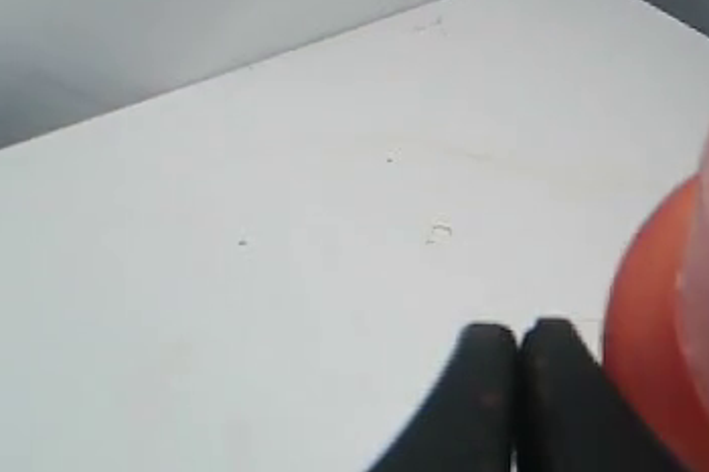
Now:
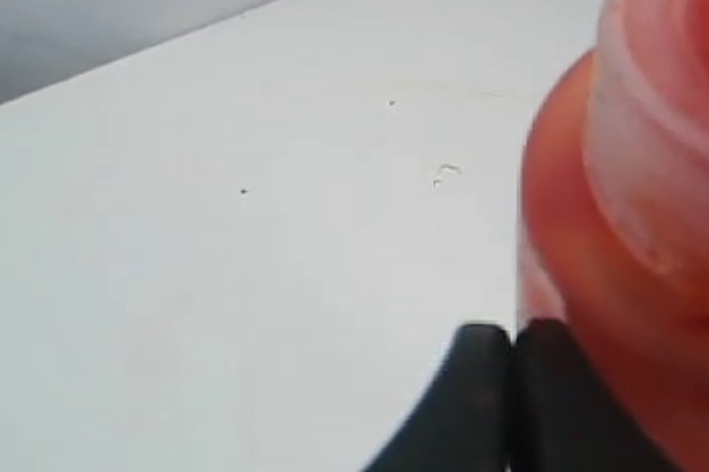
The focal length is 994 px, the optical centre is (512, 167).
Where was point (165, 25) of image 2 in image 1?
[175, 73]
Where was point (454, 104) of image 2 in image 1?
[450, 166]
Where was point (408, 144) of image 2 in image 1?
[403, 204]
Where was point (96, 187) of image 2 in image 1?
[101, 232]
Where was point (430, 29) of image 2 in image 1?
[430, 89]
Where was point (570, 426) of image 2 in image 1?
on the gripper
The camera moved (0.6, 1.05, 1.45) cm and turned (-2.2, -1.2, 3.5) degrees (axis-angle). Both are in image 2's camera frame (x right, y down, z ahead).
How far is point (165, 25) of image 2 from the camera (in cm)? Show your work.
Same point in image 1: (175, 73)
Lens distortion: small
Without the rotation = (175, 73) rotated by (2.2, 1.2, -3.5) degrees = (191, 55)
Parallax in y = 55 − 25 = 30 px
Pixels from centre = 55 − 167 = -112 px
Depth = (focal length × move down − pixels from centre × move ahead) / parallax = (994 × 1.05 − (-112) × 1.45) / 30 = (1043.7 − (-162.4)) / 30 = 1206.1 / 30 = 40.2 cm
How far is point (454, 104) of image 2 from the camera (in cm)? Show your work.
Same point in image 1: (450, 166)
Lens distortion: small
Without the rotation = (450, 166) rotated by (2.2, 1.2, -3.5) degrees = (470, 131)
Parallax in y = 131 − 104 = 27 px
Pixels from centre = 131 − 167 = -36 px
Depth = (focal length × move down − pixels from centre × move ahead) / parallax = (994 × 1.05 − (-36) × 1.45) / 27 = (1043.7 − (-52.2)) / 27 = 1095.9 / 27 = 40.6 cm
